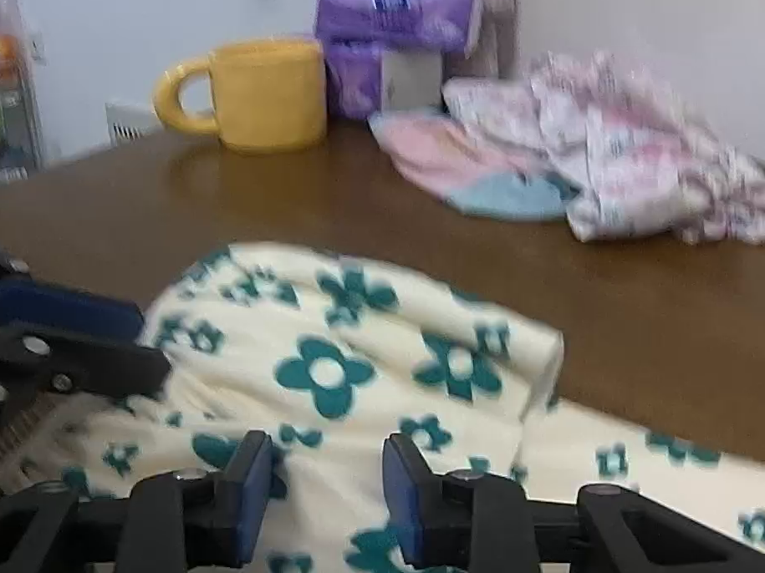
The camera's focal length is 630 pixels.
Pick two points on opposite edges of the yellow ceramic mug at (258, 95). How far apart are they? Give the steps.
Actual span ≈ 14.2 cm
Opposite edges: (153, 100), (325, 92)
Apparent span = sqrt((325 - 153)^2 + (100 - 92)^2) = 172 px
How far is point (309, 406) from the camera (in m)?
0.175
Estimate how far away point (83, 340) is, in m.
0.172
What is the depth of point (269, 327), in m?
0.192
